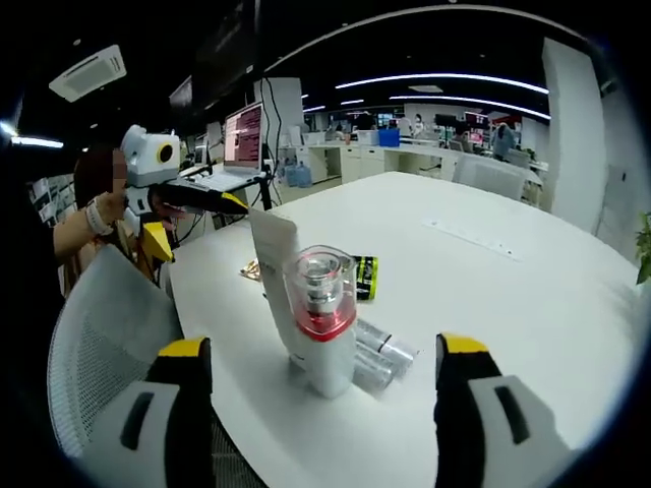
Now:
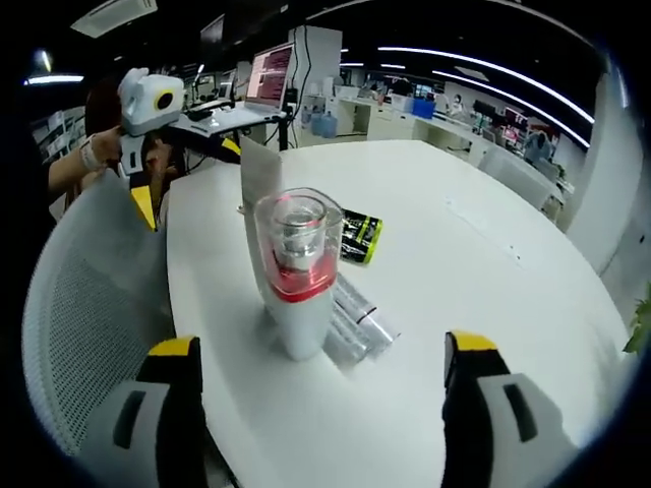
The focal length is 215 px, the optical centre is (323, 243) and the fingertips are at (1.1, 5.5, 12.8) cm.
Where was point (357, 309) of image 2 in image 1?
[375, 340]
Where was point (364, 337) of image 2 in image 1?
[387, 362]
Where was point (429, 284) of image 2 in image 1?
[433, 302]
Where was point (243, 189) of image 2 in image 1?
[258, 252]
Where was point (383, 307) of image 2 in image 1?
[397, 333]
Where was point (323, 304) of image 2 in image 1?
[348, 340]
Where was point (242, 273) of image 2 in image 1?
[259, 330]
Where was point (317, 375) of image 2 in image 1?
[351, 406]
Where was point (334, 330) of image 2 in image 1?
[359, 363]
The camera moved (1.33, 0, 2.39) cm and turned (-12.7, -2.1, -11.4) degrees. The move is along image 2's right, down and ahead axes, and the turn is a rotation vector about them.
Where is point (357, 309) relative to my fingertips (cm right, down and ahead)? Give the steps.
In image 1: (375, 340)
Lens distortion: too large to triangulate
Depth ≈ 21.2 cm
Right of the camera ≈ 3.6 cm
Down from the camera ≈ 6.8 cm
Offset = (right, down, depth) − fingertips = (3.6, 6.8, 21.2) − (1.1, 5.5, 12.8) = (2.5, 1.3, 8.4) cm
Between the fingers? no
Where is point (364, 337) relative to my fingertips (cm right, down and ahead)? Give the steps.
In image 1: (387, 362)
Lens distortion: too large to triangulate
Depth ≈ 19.2 cm
Right of the camera ≈ 4.1 cm
Down from the camera ≈ 9.1 cm
Offset = (right, down, depth) − fingertips = (4.1, 9.1, 19.2) − (1.1, 5.5, 12.8) = (3.0, 3.6, 6.4) cm
Between the fingers? no
